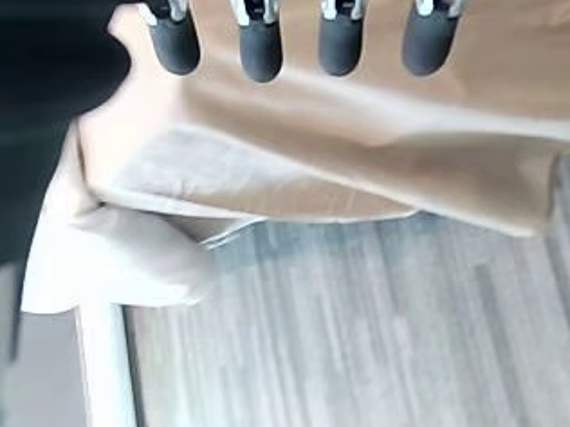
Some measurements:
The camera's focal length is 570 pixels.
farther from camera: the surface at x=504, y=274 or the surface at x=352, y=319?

The surface at x=352, y=319.

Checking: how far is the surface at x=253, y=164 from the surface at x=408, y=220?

56 centimetres.

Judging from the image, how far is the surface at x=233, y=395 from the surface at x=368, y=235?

62 centimetres.

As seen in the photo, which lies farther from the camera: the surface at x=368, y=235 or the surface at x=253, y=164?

The surface at x=368, y=235.

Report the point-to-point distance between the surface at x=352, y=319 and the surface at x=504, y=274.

33 centimetres.

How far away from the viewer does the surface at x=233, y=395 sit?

143 centimetres.

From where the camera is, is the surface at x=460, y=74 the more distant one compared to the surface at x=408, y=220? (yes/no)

No.

